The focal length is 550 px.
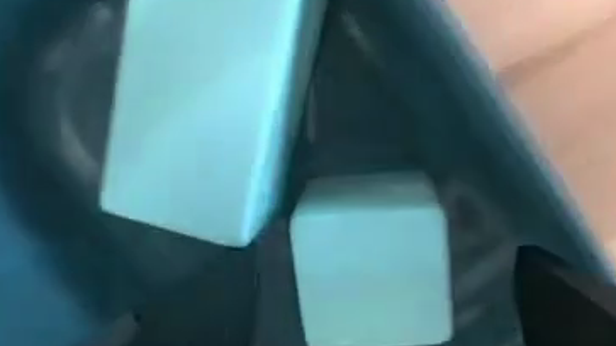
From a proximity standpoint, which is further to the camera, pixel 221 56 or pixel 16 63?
pixel 16 63

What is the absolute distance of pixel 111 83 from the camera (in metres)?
0.13

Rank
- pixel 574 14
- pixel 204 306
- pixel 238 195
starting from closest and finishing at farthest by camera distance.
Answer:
pixel 204 306
pixel 238 195
pixel 574 14

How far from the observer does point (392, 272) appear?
103 mm

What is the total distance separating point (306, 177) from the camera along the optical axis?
0.431 ft

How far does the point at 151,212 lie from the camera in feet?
0.33

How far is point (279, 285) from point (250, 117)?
59mm

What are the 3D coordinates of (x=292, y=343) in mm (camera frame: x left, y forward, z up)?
(4, 144, -45)

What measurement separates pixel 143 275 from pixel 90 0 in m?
0.07

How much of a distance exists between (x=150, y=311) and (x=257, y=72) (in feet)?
0.14

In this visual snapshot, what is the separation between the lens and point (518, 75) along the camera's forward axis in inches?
4.89

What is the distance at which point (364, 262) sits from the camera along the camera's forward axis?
0.338 ft

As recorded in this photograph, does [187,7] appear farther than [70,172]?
No

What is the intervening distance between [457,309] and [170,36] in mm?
97

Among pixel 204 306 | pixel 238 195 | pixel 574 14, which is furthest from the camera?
pixel 574 14

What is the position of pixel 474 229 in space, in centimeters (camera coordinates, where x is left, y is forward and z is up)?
(-4.2, 13.5, -1.4)

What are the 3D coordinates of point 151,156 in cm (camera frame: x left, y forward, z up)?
(2.8, 10.0, 0.3)

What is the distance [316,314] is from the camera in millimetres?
107

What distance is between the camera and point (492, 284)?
0.14 m

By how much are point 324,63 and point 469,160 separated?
0.04 m

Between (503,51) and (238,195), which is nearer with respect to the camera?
(238,195)

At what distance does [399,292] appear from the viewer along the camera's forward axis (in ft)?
0.34

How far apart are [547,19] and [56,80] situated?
115 millimetres
